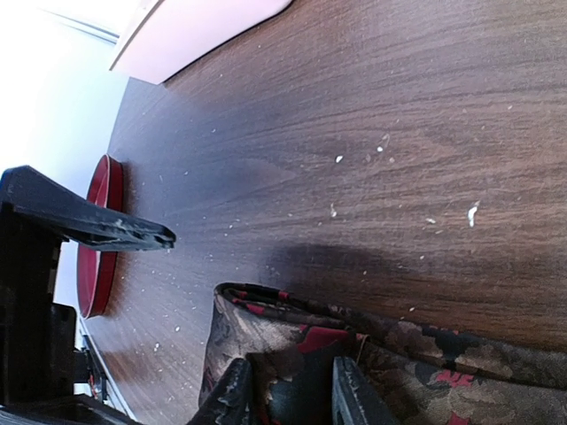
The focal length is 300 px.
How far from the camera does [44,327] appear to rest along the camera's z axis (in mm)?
111

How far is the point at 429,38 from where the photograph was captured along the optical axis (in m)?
0.112

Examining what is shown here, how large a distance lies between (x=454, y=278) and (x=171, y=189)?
24.8cm

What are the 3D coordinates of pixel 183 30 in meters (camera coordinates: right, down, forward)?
(-0.094, -0.164, 0.230)

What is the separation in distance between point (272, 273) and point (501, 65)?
0.145 meters

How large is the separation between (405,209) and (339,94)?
0.071 m

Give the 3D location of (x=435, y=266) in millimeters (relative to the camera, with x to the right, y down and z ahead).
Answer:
(53, 20, 98)

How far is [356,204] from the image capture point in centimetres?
12.7

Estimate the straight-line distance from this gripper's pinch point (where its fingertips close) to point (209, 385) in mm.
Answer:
38

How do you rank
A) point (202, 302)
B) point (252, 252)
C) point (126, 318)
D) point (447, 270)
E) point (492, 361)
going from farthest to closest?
point (126, 318)
point (202, 302)
point (252, 252)
point (447, 270)
point (492, 361)

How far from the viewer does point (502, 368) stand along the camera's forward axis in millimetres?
71

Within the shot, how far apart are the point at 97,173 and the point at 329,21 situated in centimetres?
54.8

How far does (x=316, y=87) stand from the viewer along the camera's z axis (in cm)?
15.8

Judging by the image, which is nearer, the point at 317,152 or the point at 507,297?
the point at 507,297

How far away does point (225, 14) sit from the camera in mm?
203

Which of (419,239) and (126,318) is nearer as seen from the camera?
(419,239)

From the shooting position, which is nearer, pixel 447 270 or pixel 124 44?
pixel 447 270

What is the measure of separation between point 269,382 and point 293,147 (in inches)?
4.67

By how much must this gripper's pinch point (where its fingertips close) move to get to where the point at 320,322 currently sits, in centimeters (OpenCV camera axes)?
(0.9, -1.8, 0.2)

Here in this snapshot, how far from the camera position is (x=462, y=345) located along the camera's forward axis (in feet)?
0.271

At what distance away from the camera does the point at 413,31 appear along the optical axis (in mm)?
119

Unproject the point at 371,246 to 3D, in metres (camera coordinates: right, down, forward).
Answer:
(0.034, 0.015, 0.118)

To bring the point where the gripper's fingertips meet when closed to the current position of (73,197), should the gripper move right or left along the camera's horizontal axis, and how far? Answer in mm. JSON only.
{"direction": "left", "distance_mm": 88}

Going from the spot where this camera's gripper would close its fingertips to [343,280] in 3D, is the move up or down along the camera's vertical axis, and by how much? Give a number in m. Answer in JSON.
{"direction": "up", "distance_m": 0.025}

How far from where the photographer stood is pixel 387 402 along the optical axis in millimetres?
92

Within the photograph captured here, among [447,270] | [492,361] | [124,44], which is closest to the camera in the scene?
[492,361]

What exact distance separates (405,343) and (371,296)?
0.078 feet
